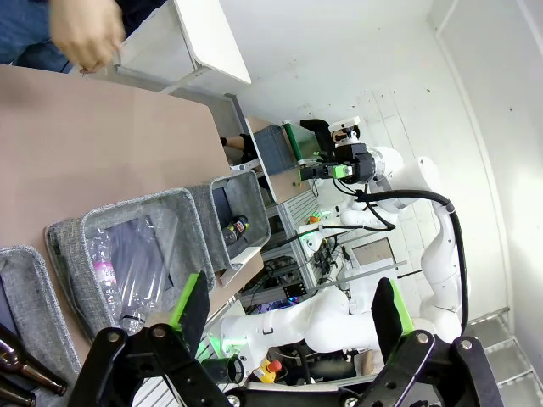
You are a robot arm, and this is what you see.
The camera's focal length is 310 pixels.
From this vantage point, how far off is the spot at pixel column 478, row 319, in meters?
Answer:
Looks like 3.059 meters.
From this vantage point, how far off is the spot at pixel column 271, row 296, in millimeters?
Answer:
2109 millimeters or so.
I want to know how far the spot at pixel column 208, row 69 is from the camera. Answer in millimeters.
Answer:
It's about 1297 millimeters away.
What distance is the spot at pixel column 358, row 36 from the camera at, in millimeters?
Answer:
Estimated at 2852 millimeters.
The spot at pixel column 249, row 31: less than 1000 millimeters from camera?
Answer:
no
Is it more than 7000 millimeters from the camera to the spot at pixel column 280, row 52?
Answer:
no
